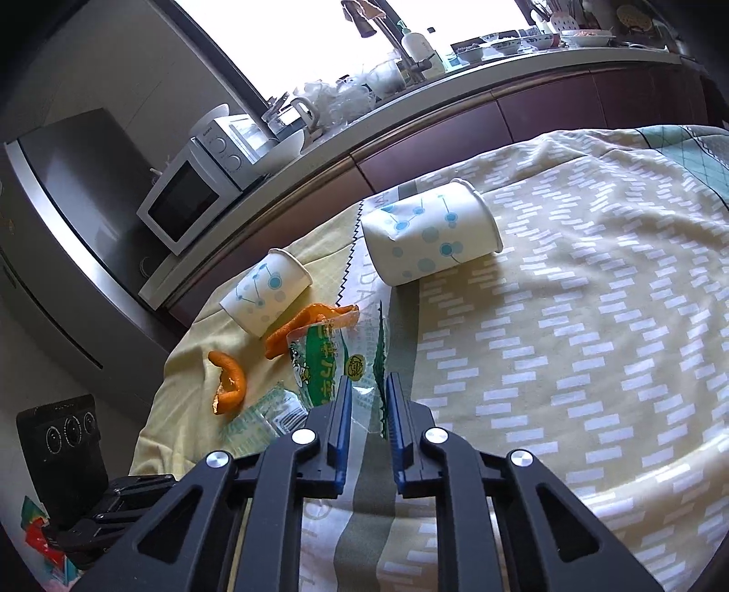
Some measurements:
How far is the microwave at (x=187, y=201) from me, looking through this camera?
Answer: roughly 688 mm
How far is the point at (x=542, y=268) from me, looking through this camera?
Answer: roughly 137 mm
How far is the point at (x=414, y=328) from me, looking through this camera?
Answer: roughly 165 mm
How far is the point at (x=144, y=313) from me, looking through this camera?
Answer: roughly 676 mm
